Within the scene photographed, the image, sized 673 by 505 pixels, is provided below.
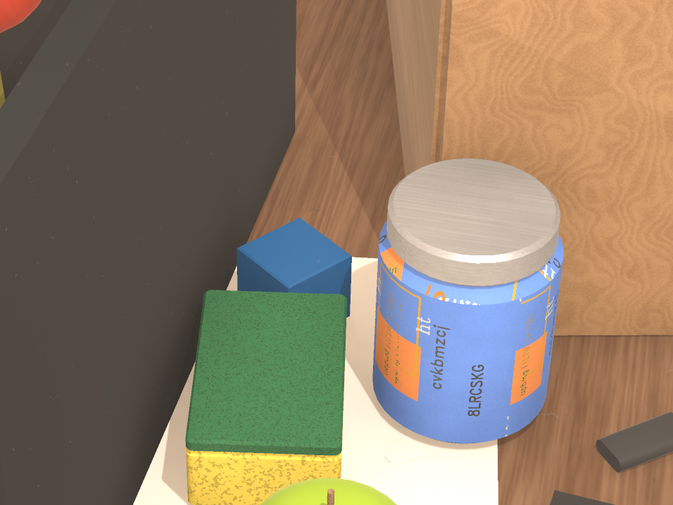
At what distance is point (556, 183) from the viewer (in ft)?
2.543

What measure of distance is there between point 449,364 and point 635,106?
0.420 ft

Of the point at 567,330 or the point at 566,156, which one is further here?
the point at 567,330

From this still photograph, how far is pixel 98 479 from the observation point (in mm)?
684

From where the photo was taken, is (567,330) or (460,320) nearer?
(460,320)

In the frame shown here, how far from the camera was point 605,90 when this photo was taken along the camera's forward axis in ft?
2.452

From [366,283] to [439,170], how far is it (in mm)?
114

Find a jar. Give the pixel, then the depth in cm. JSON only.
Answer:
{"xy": [466, 300], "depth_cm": 71.8}

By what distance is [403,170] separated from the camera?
925mm

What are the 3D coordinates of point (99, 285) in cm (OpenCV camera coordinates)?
(-8.2, 1.1, 64.8)

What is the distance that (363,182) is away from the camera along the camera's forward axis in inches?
36.09

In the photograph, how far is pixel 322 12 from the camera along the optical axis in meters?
1.042

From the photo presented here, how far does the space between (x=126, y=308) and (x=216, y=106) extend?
4.84 inches

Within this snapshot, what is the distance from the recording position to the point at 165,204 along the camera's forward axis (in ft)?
2.352

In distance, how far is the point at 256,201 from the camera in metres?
0.882

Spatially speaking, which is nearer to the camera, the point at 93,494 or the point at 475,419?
the point at 93,494

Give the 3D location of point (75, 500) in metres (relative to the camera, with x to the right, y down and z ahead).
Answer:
(-0.092, 0.087, 0.659)

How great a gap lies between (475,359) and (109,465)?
148 millimetres
